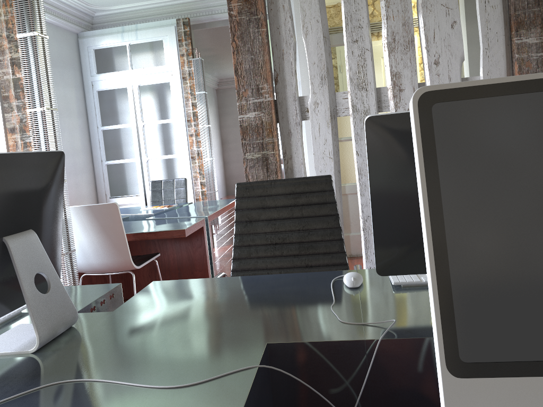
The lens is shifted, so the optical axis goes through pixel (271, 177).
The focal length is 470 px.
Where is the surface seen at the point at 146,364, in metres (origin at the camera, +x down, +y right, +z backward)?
(0.40, -0.26, -0.99)

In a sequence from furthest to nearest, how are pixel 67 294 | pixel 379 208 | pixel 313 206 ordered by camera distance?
pixel 313 206 > pixel 67 294 > pixel 379 208

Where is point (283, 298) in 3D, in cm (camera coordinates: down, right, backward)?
(34, 3, -133)

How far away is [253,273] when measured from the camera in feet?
6.37

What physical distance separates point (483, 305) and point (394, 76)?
6.02 feet

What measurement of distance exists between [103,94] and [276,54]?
4498 mm

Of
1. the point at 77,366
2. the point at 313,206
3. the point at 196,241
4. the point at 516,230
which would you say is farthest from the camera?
the point at 196,241

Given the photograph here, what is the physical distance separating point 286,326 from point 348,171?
356 cm

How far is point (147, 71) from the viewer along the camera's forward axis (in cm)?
567

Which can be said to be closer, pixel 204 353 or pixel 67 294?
pixel 204 353

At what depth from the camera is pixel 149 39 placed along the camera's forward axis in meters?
5.64

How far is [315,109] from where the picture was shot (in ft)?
7.47

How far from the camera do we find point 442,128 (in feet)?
1.77

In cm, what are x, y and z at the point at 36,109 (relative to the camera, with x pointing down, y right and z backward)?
(-36, -125, -251)

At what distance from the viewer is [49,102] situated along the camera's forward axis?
8.33 ft

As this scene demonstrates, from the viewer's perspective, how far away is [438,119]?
0.54 m

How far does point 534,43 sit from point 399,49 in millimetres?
576

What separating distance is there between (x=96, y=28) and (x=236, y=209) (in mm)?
4936

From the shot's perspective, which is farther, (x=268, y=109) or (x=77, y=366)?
(x=268, y=109)

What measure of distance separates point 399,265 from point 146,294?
804 millimetres

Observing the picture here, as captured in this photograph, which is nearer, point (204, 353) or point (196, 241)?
point (204, 353)

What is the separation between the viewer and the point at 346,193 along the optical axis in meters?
4.60

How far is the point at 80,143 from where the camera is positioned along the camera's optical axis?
222 inches
